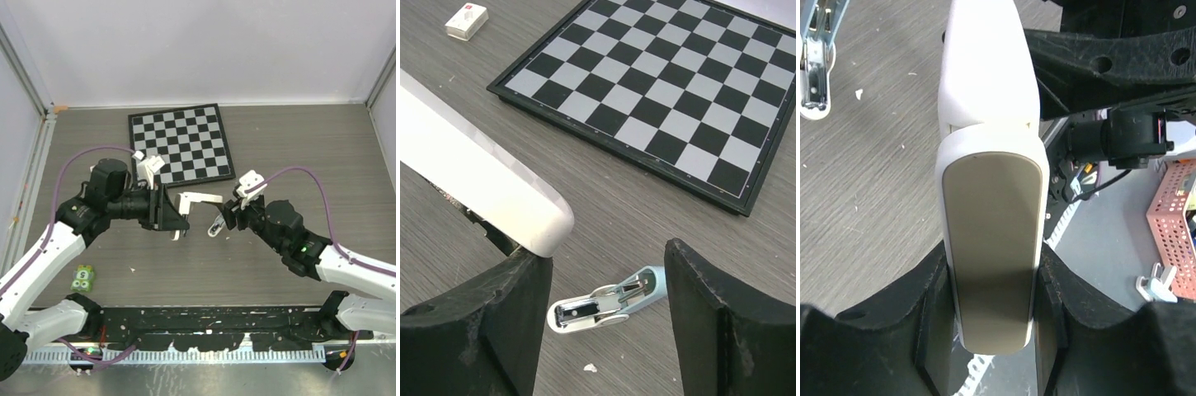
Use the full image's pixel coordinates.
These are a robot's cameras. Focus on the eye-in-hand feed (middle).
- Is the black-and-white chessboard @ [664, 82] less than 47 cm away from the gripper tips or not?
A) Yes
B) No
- A)
